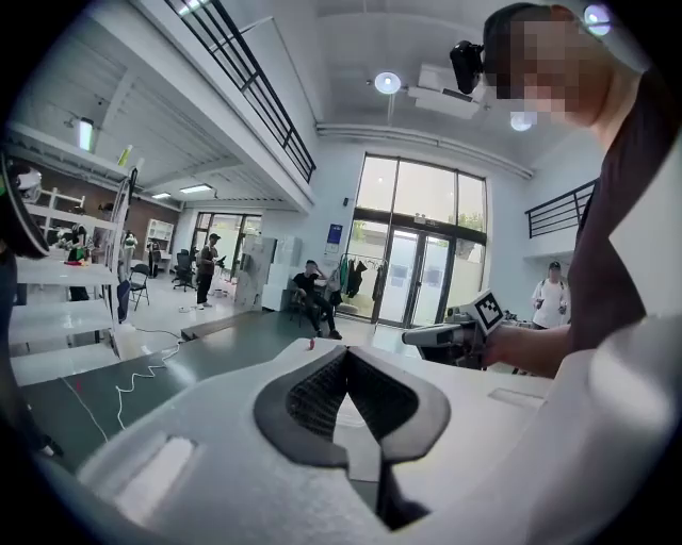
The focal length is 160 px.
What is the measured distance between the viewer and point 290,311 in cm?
343.9

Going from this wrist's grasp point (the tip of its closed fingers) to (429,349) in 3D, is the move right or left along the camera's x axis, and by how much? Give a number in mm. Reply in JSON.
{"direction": "right", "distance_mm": 168}

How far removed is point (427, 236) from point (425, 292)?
1.312 meters

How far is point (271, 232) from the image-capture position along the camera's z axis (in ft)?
12.584

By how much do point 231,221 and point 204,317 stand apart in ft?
10.178

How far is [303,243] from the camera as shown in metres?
3.679

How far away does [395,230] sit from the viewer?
11.952ft

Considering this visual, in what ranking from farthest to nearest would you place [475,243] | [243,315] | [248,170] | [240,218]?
[240,218] > [475,243] > [243,315] > [248,170]

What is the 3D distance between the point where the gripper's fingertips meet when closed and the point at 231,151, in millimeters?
2477

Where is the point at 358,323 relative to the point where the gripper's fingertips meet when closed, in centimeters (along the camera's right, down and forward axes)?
(34.9, 118.2, 338.1)

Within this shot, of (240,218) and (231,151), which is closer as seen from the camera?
(231,151)

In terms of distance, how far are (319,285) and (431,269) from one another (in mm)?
2588

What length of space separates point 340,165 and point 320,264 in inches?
101.56

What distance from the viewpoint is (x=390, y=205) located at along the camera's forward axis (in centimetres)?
365.7

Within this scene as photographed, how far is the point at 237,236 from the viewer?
4217 millimetres

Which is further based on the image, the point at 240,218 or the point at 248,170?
the point at 240,218

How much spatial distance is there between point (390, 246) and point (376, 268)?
622 millimetres

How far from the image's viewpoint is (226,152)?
183.7 cm

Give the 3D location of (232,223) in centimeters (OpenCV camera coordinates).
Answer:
(-334.7, -138.5, 425.6)

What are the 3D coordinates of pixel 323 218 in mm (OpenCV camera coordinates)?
(-449, -1159, 3639)

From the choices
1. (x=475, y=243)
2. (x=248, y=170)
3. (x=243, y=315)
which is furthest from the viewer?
(x=475, y=243)

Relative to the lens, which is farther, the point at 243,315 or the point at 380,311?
the point at 380,311

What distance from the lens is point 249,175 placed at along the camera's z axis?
2.511 m

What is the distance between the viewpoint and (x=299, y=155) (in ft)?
9.897

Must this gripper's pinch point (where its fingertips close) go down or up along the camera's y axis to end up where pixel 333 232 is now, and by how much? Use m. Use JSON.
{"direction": "up", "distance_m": 0.866}

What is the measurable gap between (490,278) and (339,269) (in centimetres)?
352.2

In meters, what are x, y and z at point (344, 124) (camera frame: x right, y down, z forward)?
(0.051, -3.605, 3.208)
